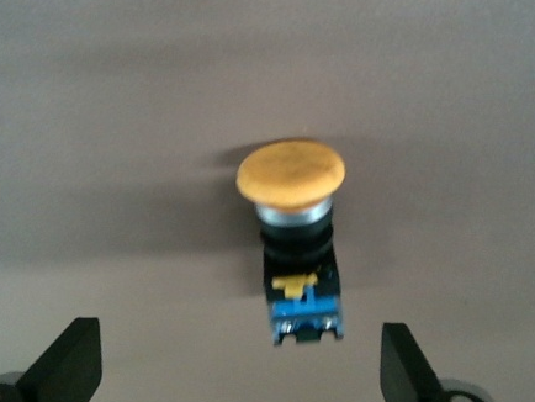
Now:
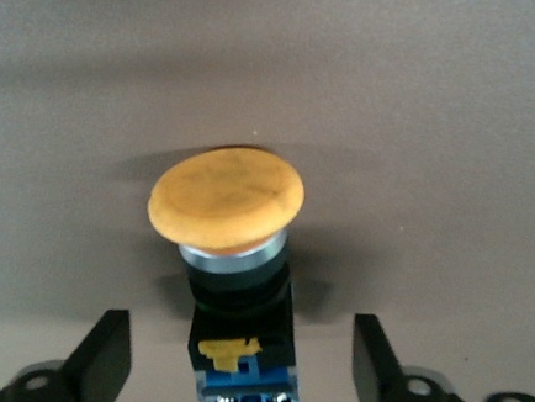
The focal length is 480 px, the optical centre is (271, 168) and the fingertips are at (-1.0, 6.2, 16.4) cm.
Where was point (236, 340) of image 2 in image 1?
[299, 274]
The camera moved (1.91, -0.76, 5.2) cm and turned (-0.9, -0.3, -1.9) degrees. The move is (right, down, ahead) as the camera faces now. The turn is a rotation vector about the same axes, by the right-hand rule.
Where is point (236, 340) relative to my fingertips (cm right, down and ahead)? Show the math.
In image 1: (299, 274)
Lens distortion: small
Without the rotation = (299, 274) rotated by (0.9, 0.3, 1.9) degrees = (298, 267)
Parallax in y = 267 − 340 = -73 px
Pixels from centre = 267 − 168 = 99 px
Depth = (focal length × move down − pixels from centre × move ahead) ÷ parallax = (480 × (-0.76) − 99 × 5.2) ÷ (-73) = (-364.8 − 514.8) ÷ (-73) = -879.6 ÷ (-73) = 12.0 cm
Right of the camera = (x − centre x) × depth ÷ focal length = (236 − 271) × 12.0 ÷ 480 = -0.9 cm
Down from the camera = (y − centre y) × depth ÷ focal length = (340 − 168) × 12.0 ÷ 480 = 4.3 cm
From the fingertips = (right, down, depth) − fingertips = (-0.9, 4.3, 12.0) − (-1.0, 6.2, 16.4) = (0.1, -1.9, -4.4) cm
Between the fingers? no
